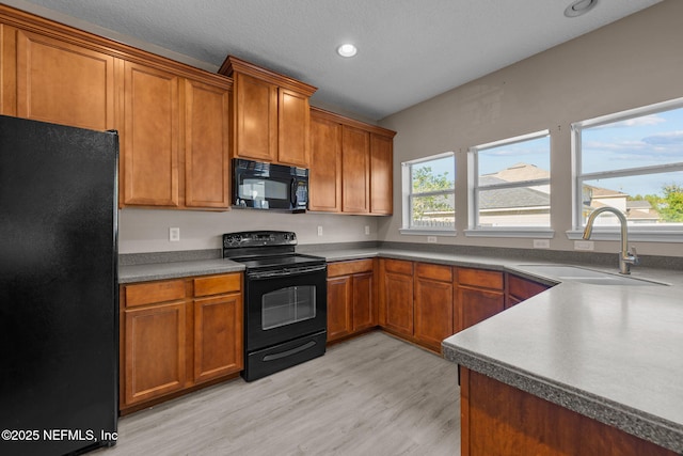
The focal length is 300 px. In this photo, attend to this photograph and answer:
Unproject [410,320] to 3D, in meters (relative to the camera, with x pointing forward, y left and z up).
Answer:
(3.18, -0.73, -0.98)

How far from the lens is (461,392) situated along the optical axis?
820 mm

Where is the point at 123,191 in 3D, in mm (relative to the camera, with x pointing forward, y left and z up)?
(2148, 1565, 260)

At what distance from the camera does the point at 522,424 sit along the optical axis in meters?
0.72

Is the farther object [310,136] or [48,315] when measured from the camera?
[310,136]

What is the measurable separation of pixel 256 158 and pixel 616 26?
3056 mm

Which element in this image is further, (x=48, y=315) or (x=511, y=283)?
(x=511, y=283)

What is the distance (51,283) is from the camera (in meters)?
1.52

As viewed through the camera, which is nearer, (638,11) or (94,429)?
(94,429)

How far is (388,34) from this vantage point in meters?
2.40

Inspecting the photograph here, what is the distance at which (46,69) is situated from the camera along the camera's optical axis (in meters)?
1.90

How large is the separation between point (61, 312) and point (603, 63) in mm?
3993

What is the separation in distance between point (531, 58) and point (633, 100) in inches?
35.9

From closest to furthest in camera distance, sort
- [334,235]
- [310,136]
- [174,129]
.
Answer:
[174,129] < [310,136] < [334,235]

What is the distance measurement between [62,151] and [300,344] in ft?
7.06

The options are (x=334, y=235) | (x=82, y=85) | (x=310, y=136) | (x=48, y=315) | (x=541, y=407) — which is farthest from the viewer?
(x=334, y=235)

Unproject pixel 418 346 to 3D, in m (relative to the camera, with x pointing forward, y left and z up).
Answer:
(3.12, -0.80, -1.23)

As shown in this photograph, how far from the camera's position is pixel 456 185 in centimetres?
340

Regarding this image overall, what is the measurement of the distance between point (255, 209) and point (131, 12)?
5.76ft

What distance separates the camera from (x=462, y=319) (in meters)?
2.72

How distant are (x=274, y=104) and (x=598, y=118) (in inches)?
108

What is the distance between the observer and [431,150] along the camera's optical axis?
3635 mm

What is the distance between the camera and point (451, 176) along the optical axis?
3514mm
